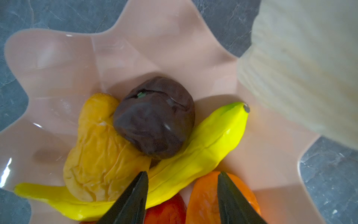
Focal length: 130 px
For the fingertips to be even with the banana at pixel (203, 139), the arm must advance 0.02 m.
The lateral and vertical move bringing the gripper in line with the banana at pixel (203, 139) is 0.02 m to the right and 0.02 m up.
